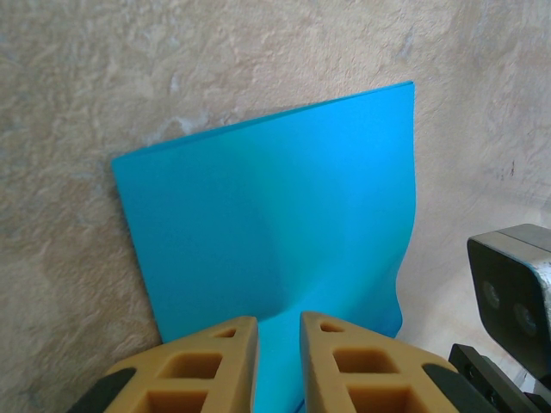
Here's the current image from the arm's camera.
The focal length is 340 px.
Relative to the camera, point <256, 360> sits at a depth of 9.2 cm.
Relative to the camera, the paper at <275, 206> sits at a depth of 8.6 cm.
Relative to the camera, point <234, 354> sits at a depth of 6.8 cm.
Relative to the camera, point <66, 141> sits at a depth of 5.3 cm.
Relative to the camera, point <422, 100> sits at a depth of 11.8 cm.
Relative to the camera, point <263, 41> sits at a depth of 7.0 cm.
